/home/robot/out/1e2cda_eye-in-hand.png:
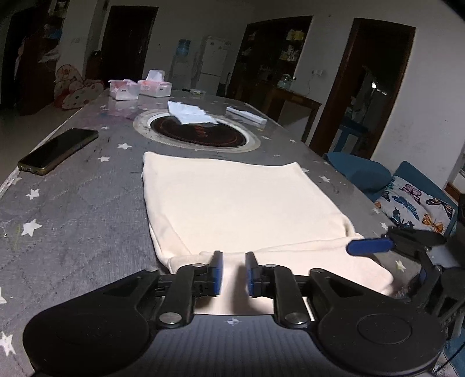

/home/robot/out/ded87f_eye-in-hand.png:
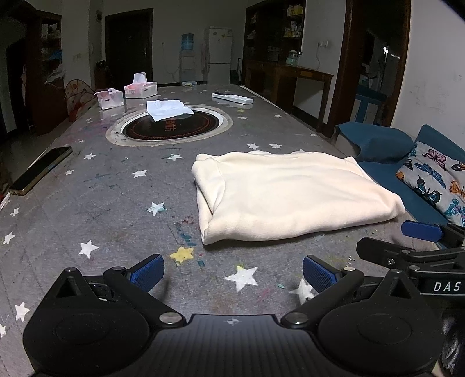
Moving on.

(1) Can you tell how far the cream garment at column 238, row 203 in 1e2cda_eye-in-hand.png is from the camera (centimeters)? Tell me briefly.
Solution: The depth is 26.6 cm.
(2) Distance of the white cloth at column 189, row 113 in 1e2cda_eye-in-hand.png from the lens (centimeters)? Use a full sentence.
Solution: The camera is 57.4 cm from the white cloth at column 189, row 113 in 1e2cda_eye-in-hand.png.
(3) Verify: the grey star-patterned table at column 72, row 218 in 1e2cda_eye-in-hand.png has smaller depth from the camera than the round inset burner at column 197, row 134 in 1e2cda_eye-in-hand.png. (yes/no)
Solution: yes
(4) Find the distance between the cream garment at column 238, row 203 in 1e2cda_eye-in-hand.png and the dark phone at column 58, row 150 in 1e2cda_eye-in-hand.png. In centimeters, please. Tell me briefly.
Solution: Around 29.5 cm, point to point.
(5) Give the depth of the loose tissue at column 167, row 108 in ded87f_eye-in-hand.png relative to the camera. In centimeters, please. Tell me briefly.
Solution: Approximately 55.9 cm.
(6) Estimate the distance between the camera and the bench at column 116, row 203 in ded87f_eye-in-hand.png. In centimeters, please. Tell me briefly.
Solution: Looks like 24.1 cm.
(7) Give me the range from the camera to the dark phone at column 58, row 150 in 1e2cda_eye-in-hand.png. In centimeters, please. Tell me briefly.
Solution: Maybe 24.8 cm.
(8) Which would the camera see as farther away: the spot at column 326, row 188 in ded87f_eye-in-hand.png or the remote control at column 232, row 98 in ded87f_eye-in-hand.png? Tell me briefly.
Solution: the remote control at column 232, row 98 in ded87f_eye-in-hand.png
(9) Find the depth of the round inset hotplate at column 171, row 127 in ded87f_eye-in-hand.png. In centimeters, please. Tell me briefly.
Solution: Somewhere near 46.1 cm.
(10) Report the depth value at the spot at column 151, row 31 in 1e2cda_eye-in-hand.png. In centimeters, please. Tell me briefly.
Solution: Roughly 313.2 cm from the viewpoint.
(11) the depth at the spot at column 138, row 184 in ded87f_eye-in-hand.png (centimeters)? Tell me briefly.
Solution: It's roughly 27.5 cm from the lens.
